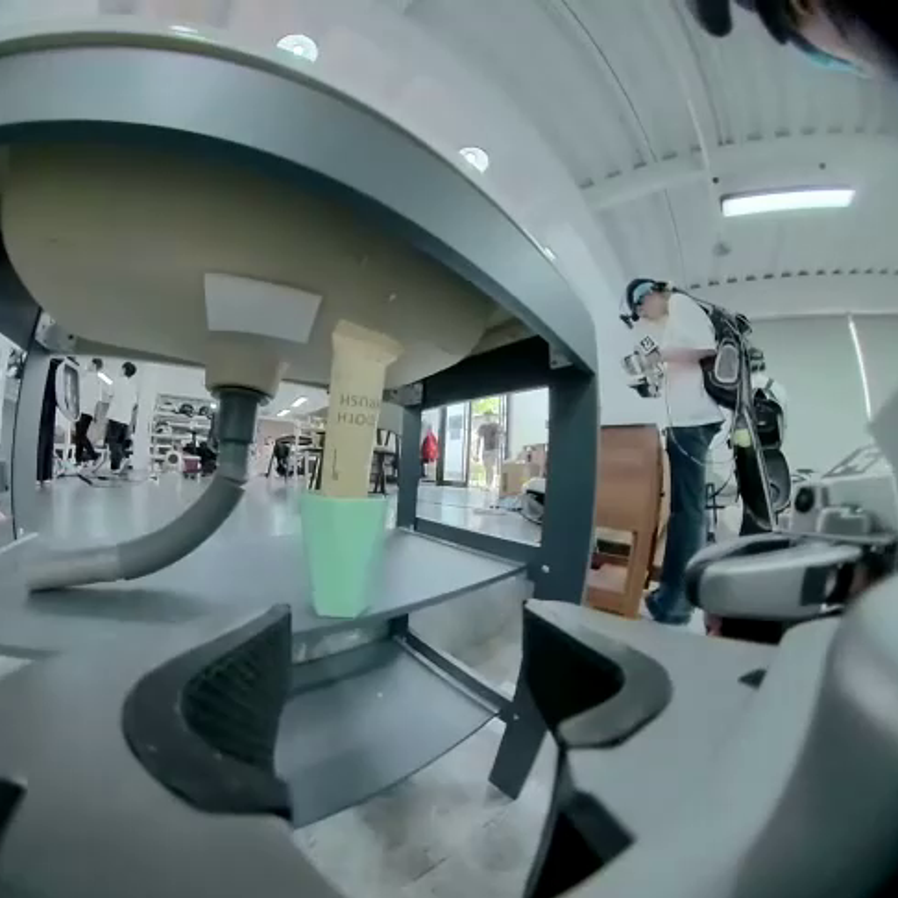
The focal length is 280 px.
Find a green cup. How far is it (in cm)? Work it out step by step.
Location: (344, 551)
Edges: (305, 553), (381, 558)
Size in pixels = √((381 - 305)² + (558 - 553)²) = 76 px
Actual size ≈ 5.6 cm
Depth = focal length · actual size / size in pixels = 280 · 5.6 / 76 = 20.6 cm
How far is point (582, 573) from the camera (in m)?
0.297
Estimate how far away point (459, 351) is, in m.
0.297
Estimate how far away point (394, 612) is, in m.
0.224
